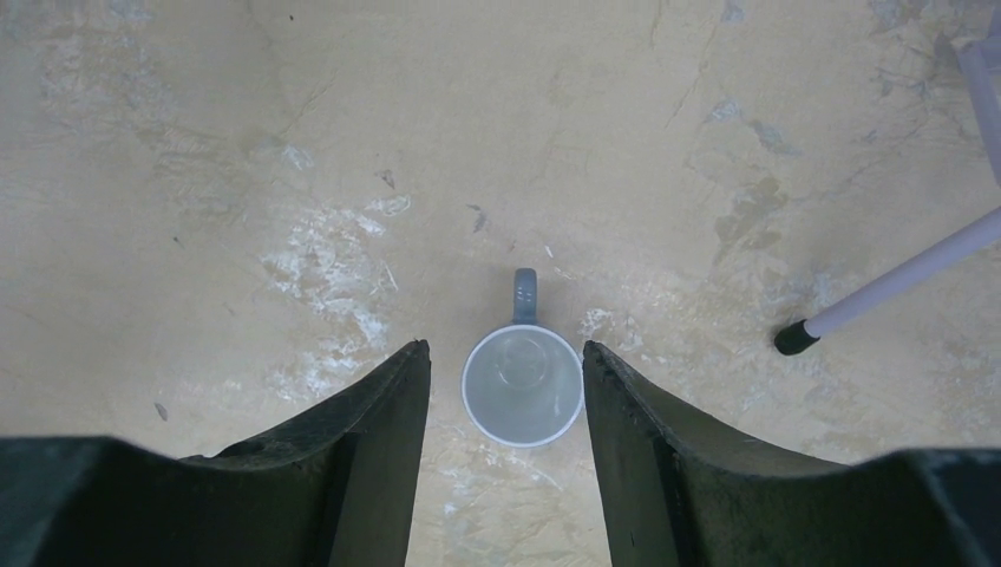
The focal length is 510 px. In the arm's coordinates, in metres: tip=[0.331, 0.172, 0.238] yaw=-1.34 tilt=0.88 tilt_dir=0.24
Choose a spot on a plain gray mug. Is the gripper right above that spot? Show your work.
Plain gray mug: pixel (523, 383)
Spot straight below the gripper: (507, 351)
Offset right in the image ≈ 0.010 m
Offset up in the image ≈ -0.020 m
Image right, in the arm's axes = (cos(yaw), sin(yaw)) = (cos(-1.34), sin(-1.34)) = (0.229, -0.973)
Image up, in the arm's axes = (-sin(yaw), cos(yaw)) = (0.973, 0.229)
Move = offset right × image right + offset up × image up = 0.010 × (0.229, -0.973) + (-0.020) × (0.973, 0.229) = (-0.017, -0.014) m
New position = tip + move = (0.331, 0.172) + (-0.017, -0.014) = (0.314, 0.158) m
Distance to move = √((-0.017)² + (-0.014)²) = 0.022 m
Lined up (within 0.02 m)? 0.022 ≥ 0.02, so no
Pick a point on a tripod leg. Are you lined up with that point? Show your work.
Tripod leg: pixel (898, 278)
Spot straight below the gripper: (507, 351)
Offset right in the image ≈ 0.228 m
Offset up in the image ≈ 0.045 m
Image right, in the arm's axes = (cos(yaw), sin(yaw)) = (cos(-1.34), sin(-1.34)) = (0.229, -0.973)
Image up, in the arm's axes = (-sin(yaw), cos(yaw)) = (0.973, 0.229)
Move = offset right × image right + offset up × image up = 0.228 × (0.229, -0.973) + 0.045 × (0.973, 0.229) = (0.096, -0.212) m
New position = tip + move = (0.331, 0.172) + (0.096, -0.212) = (0.427, -0.040) m
Distance to move = √(0.096² + (-0.212)²) = 0.233 m
Lined up (within 0.02 m)? 0.233 ≥ 0.02, so no
